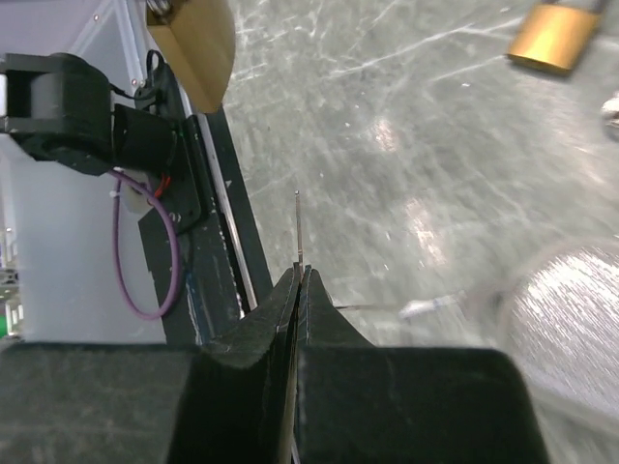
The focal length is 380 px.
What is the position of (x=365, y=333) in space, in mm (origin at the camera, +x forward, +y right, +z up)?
(279, 36, -76)

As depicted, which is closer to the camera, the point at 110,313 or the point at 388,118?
the point at 388,118

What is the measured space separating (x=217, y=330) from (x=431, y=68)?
29.1 cm

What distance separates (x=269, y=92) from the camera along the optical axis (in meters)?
0.350

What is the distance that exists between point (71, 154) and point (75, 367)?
348mm

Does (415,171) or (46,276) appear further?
(46,276)

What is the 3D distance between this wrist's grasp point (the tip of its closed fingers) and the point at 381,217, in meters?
0.142

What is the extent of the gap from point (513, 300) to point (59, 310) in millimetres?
608

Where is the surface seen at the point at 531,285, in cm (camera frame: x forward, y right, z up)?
(20.9, 11.9, -3.1)

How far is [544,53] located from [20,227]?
0.803 meters

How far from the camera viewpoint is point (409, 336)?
0.853 ft

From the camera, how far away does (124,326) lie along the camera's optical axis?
455mm

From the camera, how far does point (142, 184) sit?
41.8 centimetres

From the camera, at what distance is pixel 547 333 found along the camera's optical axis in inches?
7.98

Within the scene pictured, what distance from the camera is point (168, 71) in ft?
1.399

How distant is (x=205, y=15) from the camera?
0.139 meters

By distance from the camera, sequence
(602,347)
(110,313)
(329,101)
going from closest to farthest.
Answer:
(602,347)
(329,101)
(110,313)

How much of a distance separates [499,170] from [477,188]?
16mm

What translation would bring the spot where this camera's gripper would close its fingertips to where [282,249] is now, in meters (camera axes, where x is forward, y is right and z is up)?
(0.180, -0.024, 0.001)

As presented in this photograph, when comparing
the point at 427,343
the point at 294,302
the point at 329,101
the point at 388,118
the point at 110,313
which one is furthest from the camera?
the point at 110,313

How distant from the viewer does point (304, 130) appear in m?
0.324

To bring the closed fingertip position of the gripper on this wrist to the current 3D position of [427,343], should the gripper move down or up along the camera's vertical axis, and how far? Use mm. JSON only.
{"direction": "down", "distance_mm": 57}

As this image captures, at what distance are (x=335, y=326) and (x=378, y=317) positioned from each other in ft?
0.636

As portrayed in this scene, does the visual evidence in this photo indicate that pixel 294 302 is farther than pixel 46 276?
No

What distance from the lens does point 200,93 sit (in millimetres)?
154

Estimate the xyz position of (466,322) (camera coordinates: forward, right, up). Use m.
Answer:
(0.240, 0.095, -0.058)

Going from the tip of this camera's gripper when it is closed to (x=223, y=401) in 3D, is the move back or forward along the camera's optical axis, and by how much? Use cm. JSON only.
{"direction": "back", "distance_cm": 10.6}
